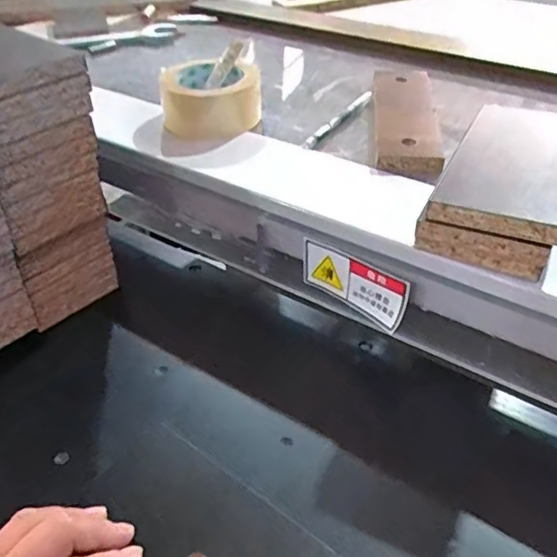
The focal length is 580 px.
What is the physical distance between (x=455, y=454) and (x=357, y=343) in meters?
0.125

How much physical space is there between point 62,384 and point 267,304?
212 mm

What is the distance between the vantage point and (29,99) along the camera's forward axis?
17.74 inches

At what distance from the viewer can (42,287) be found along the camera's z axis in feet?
1.720

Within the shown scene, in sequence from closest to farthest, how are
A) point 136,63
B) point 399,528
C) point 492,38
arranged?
point 399,528 < point 136,63 < point 492,38

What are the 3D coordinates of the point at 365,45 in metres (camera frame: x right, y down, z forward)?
(0.140, -0.376, 0.934)

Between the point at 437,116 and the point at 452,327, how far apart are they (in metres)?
0.262

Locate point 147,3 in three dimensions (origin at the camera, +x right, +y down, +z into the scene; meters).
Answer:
(-0.247, -0.521, 1.098)

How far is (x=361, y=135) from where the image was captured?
0.615m

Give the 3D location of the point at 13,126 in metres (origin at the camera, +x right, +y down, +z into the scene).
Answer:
(-0.207, -0.119, 0.451)

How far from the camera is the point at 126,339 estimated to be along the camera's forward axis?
534 mm

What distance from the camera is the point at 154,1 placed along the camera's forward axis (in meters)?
1.109

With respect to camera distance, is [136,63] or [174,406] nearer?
[174,406]

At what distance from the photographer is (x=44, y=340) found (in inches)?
21.31

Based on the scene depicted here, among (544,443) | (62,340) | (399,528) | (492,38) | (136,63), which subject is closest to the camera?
(399,528)

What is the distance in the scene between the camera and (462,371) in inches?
18.34

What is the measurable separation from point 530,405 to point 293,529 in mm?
213

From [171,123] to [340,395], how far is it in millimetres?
337

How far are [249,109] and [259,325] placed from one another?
24.3 centimetres

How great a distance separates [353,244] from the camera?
0.471 meters

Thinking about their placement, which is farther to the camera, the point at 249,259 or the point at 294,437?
the point at 249,259

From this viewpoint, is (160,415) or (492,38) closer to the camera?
(160,415)

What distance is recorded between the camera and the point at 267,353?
56.5 cm
